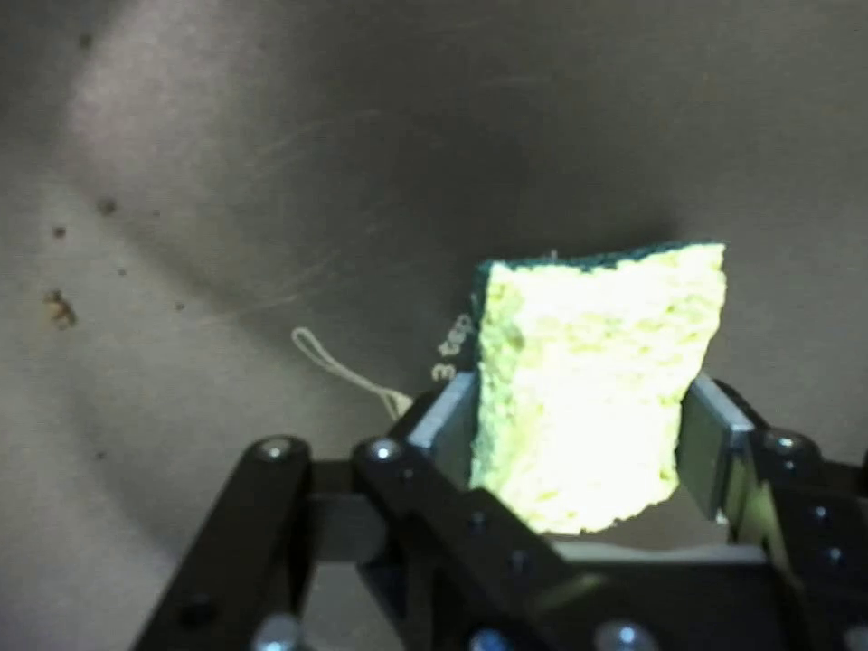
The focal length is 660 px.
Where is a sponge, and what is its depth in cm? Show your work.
Location: (597, 324)
Edge pixels: (481, 384), (685, 389)
Size in pixels = sqrt((685 - 481)^2 + (389 - 384)^2) = 204 px
Physical size: about 4.5 cm
Distance = focal length * physical size / size in pixels = 660 * 4.5 / 204 = 14.6 cm
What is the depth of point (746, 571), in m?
0.095
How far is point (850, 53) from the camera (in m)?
0.136
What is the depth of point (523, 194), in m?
0.142
